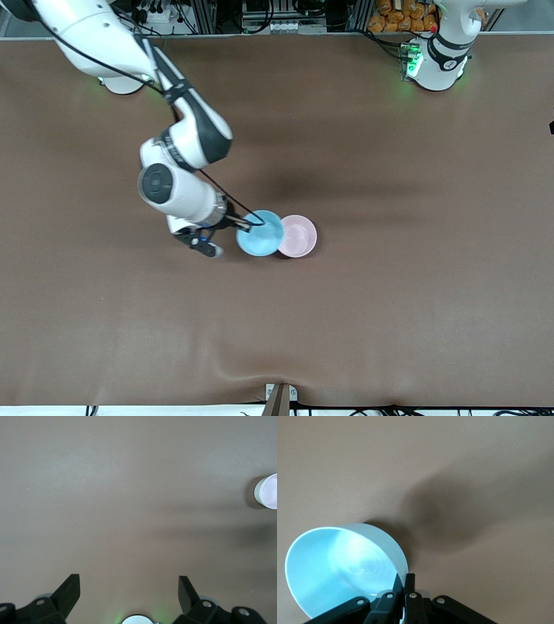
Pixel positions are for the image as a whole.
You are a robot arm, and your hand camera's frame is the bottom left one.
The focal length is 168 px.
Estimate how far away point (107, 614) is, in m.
0.68
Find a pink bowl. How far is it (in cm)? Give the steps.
Pixel: (270, 490)
Opposite edges: (265, 477), (265, 506)
Size in pixels = 506 - 477 = 29 px
Actual size ≈ 9.6 cm
Distance = focal length × actual size / size in pixels = 168 × 9.6 / 29 = 55.6 cm
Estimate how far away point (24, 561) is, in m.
0.64
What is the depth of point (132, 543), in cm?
63.1
